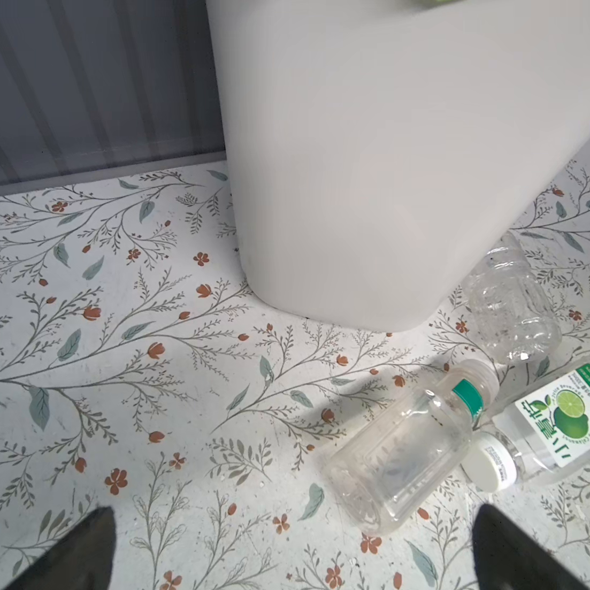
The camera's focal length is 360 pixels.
**Question:** What advance is still needed to bring the fingertips level with the bottle at [575, 415]?
A. 30.4 centimetres
B. 16.7 centimetres
**Answer:** B.

**Question:** gripper to the bottle at [575, 415]: go left or go right?
A. right
B. left
**Answer:** A.

